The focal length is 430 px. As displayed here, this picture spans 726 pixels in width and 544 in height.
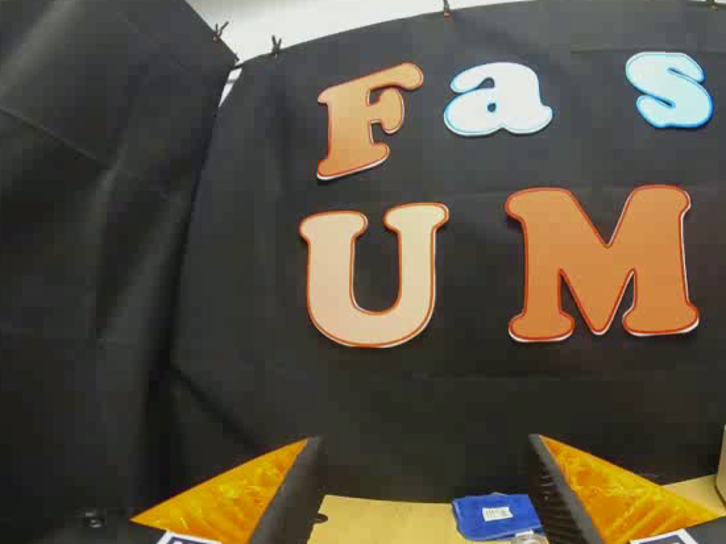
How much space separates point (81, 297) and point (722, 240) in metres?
1.167

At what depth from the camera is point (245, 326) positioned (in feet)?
2.768

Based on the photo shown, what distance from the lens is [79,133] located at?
66.1 cm

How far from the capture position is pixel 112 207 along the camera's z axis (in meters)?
0.722

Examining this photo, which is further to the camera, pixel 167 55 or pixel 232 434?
pixel 167 55

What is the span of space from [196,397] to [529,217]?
786 mm

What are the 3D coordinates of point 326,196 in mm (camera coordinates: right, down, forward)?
(-82, -182, 890)

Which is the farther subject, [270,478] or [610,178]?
[610,178]

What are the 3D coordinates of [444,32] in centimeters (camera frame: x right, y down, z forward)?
(20.6, -76.5, 99.0)

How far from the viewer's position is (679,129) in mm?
648

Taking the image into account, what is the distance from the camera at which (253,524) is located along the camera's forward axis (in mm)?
92

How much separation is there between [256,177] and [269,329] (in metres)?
0.420

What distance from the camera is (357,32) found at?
44.53 inches

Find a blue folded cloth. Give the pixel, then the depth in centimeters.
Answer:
(494, 514), 58.0 centimeters

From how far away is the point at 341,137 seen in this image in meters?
0.951

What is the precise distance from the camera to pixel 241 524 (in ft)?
0.299

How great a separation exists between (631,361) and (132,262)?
3.105 feet

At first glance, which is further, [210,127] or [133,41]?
[210,127]
